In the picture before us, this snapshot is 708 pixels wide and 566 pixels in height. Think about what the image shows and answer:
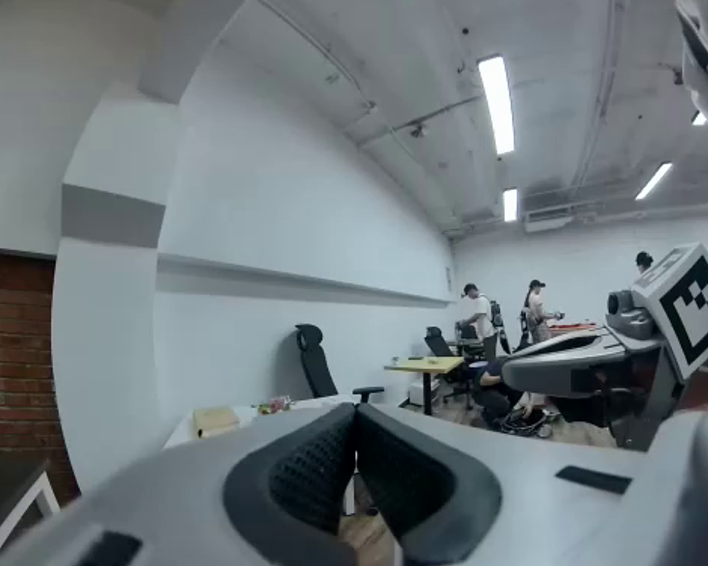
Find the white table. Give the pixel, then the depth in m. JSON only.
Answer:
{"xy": [184, 434], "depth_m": 0.612}

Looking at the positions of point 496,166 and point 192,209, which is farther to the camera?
point 496,166

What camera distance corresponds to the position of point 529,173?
3.188 metres

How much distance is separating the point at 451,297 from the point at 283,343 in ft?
13.926

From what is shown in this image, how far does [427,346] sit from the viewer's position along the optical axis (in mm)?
3587

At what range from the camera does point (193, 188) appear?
949 mm

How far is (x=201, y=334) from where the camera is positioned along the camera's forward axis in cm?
103.6

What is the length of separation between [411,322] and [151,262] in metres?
3.055

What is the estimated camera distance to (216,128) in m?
1.059

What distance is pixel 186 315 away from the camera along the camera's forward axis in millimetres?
989

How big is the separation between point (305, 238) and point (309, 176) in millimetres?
541

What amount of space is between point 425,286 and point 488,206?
2498 millimetres

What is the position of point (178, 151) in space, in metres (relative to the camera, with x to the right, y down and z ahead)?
(-0.736, -0.563, 0.741)

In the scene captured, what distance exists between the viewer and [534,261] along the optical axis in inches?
172.31

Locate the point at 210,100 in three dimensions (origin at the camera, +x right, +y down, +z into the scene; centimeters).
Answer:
(-86.1, -111.3, 102.0)

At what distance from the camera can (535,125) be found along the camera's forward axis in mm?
2206

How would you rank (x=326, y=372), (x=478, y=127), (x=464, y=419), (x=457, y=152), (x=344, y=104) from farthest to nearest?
(x=457, y=152) > (x=478, y=127) > (x=464, y=419) > (x=344, y=104) > (x=326, y=372)

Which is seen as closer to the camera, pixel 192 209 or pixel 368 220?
pixel 192 209
